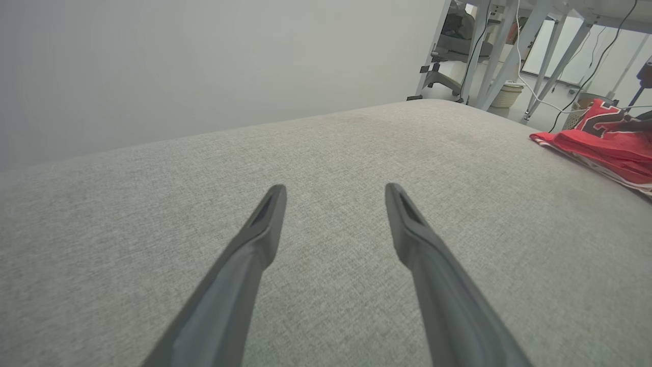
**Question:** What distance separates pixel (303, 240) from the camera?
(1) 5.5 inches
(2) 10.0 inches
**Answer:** (1) 5.5 inches

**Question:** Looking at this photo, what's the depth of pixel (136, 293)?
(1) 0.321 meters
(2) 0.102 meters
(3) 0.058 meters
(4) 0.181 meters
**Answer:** (2) 0.102 meters

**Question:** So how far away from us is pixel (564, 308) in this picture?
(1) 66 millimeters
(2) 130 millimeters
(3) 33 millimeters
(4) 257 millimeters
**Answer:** (2) 130 millimeters

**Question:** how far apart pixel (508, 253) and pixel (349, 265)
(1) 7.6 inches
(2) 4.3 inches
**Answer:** (2) 4.3 inches

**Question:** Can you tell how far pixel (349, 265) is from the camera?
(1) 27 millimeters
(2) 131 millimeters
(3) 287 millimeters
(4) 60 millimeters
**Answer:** (2) 131 millimeters

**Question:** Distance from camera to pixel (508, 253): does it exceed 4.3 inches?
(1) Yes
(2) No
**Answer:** (1) Yes

